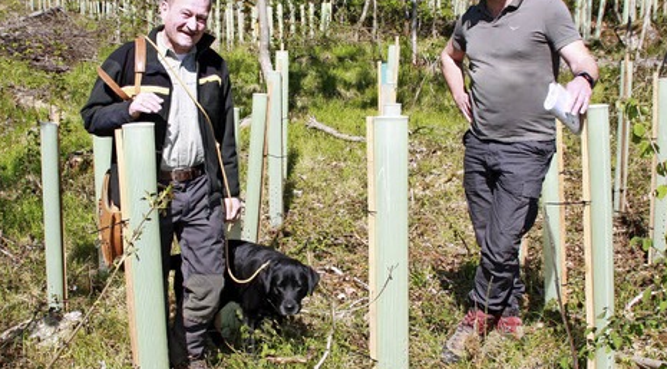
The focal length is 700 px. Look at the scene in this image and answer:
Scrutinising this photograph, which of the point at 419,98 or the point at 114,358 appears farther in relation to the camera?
the point at 419,98

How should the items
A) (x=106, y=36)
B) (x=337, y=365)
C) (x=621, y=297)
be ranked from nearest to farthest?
(x=337, y=365)
(x=621, y=297)
(x=106, y=36)

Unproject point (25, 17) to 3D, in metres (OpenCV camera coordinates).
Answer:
(-8.01, -4.32, 18.12)

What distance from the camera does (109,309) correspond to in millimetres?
4167

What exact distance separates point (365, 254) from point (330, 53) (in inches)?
323

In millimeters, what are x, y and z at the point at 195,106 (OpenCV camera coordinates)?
(-654, -368, 3327)

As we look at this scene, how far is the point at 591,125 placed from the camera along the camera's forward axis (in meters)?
2.96

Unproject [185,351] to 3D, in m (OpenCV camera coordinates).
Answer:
(-0.75, 0.84, 3.56)

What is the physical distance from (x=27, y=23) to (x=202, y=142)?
14.6m

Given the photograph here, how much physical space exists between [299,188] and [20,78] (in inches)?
219

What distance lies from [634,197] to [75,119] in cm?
623

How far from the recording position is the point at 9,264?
4638mm

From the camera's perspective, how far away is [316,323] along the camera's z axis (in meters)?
4.12

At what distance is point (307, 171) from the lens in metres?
7.11

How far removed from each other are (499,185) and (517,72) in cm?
58

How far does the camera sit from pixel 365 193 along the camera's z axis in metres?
6.48

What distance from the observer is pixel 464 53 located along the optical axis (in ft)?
12.9

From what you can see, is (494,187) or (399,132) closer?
(399,132)

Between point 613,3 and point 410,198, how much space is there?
15.5 metres

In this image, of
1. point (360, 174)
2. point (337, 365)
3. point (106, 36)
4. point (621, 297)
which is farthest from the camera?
point (106, 36)

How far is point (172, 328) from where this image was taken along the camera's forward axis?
146 inches

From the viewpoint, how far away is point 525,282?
4.62 meters

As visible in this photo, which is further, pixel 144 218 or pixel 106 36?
pixel 106 36
